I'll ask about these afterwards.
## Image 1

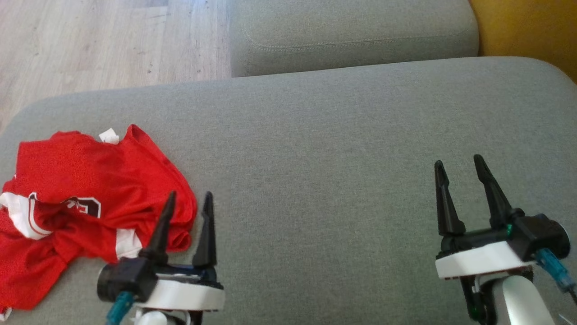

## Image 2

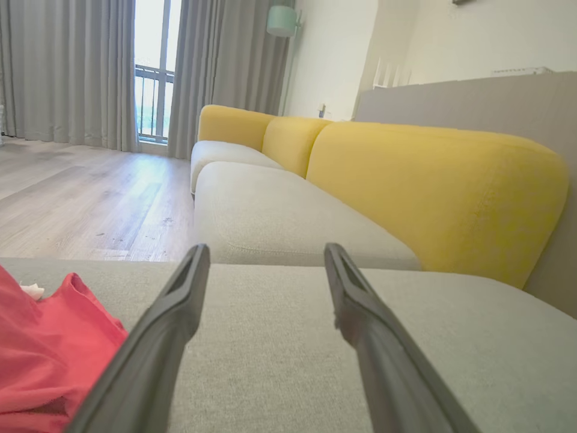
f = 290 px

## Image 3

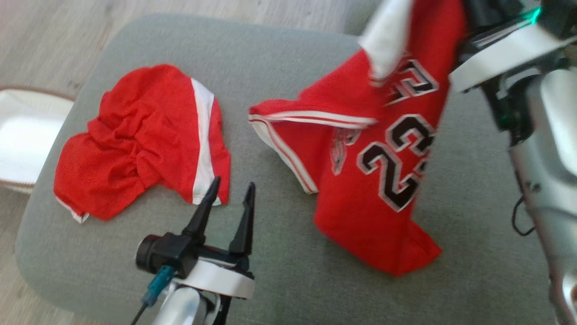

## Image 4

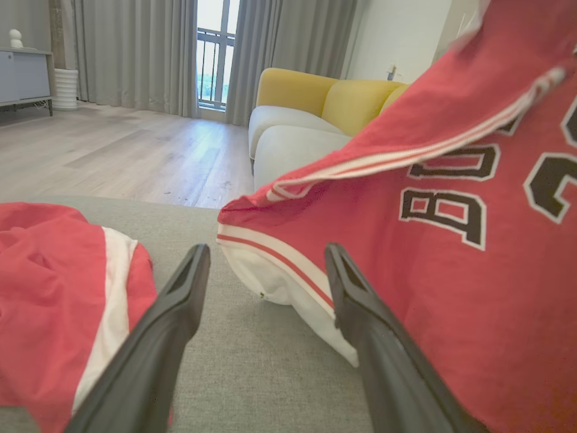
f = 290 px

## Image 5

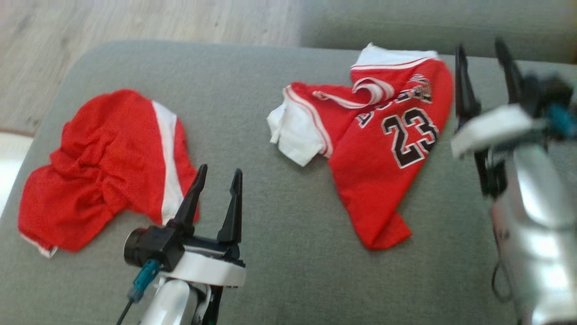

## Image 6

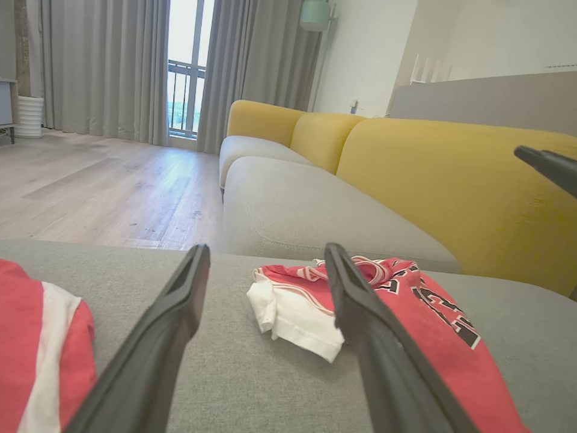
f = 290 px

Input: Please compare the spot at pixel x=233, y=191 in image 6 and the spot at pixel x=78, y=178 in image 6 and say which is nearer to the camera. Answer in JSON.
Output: {"result": "spot at pixel x=233, y=191 in image 6"}
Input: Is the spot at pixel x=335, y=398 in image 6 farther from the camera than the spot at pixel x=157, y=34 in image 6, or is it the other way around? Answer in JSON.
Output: {"result": "spot at pixel x=157, y=34 in image 6"}
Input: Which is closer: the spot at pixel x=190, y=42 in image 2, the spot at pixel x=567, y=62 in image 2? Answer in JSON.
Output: {"result": "spot at pixel x=567, y=62 in image 2"}
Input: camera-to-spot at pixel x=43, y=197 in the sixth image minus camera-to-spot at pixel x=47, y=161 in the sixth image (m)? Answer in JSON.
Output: {"result_m": -0.56}
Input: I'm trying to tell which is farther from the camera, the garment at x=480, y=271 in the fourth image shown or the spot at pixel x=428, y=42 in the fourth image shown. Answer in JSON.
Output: {"result": "spot at pixel x=428, y=42 in the fourth image shown"}
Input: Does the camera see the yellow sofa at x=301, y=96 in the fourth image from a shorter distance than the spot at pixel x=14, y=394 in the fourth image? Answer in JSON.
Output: {"result": false}
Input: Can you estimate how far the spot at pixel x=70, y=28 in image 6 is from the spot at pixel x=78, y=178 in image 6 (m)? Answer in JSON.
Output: {"result_m": 2.20}
